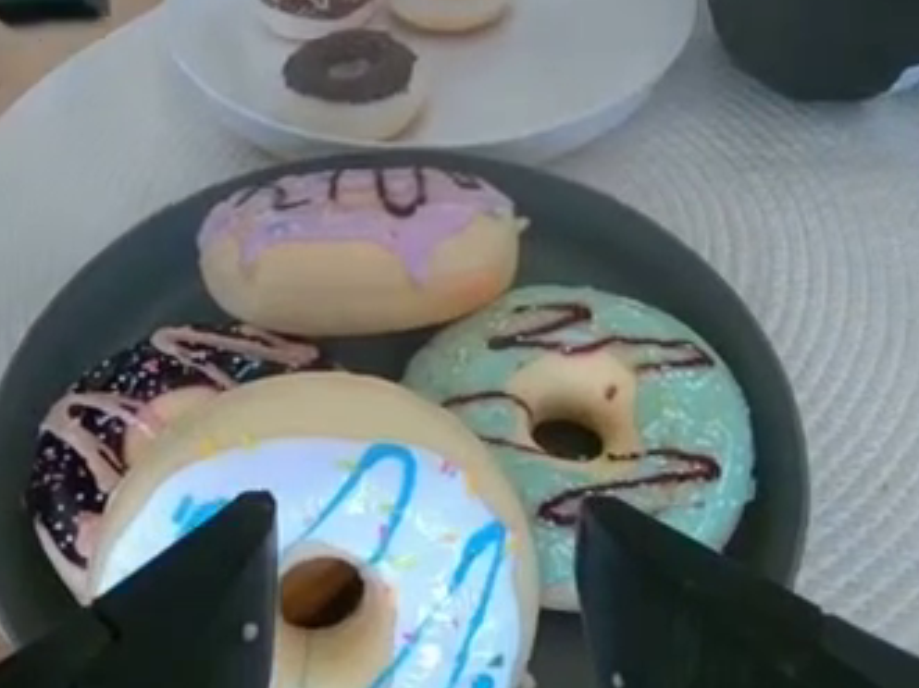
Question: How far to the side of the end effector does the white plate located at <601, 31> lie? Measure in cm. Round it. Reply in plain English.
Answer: For the white plate located at <601, 31>: 8 centimetres to the right.

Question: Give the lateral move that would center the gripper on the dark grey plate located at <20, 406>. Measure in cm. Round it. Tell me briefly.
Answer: Probably 9 centimetres to the left.

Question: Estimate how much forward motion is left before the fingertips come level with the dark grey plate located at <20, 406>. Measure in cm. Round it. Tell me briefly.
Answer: That'd be 12 centimetres.

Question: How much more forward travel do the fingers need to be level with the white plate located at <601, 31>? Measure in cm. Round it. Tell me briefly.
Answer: Approx. 26 centimetres.

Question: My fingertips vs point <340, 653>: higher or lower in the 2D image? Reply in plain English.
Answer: The fingertips are higher in the 2D image.

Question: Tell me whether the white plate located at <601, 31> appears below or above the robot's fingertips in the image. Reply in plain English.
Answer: The white plate located at <601, 31> appears above the robot's fingertips in the image.

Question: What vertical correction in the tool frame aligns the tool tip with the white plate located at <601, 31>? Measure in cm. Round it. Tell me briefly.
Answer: 7 centimetres up relative to the gripper axis.

